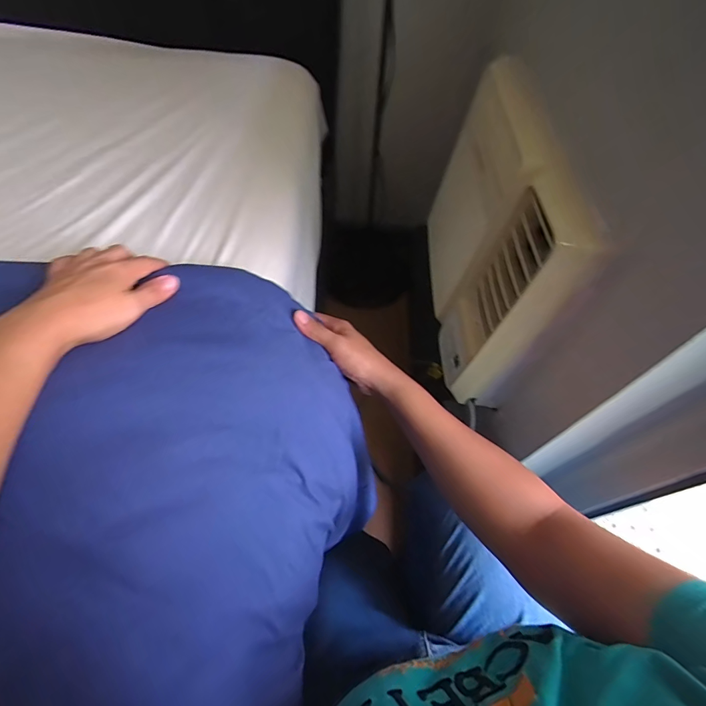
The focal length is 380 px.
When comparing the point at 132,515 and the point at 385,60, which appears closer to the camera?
the point at 132,515

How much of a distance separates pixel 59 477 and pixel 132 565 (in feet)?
0.25

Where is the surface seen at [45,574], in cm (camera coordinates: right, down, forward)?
(-18.1, 13.0, 22.5)

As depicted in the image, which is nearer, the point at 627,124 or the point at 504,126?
the point at 627,124

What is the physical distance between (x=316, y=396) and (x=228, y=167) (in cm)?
36.0

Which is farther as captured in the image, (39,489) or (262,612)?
(262,612)

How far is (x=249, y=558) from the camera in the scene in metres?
0.29

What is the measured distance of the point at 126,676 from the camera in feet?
0.73

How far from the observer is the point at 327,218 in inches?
38.34

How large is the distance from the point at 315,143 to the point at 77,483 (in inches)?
25.70

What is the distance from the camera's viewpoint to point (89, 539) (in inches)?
9.69

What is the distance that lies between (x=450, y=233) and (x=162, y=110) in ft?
1.67

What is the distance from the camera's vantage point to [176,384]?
31.1 cm

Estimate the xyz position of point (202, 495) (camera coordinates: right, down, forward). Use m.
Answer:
(-0.114, 0.108, 0.290)

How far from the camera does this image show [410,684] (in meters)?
0.26

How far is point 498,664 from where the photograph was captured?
0.861 ft

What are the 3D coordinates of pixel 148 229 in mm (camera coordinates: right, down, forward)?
(-238, -143, 445)

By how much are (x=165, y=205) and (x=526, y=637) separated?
0.56 m

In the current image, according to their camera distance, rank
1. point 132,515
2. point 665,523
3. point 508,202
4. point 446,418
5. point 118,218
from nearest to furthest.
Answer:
point 132,515, point 446,418, point 118,218, point 508,202, point 665,523

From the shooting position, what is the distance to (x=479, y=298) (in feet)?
1.77

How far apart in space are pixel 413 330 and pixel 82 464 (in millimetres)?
853

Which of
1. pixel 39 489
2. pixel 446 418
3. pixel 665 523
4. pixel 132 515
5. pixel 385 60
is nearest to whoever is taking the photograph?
pixel 39 489

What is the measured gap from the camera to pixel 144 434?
28.7cm
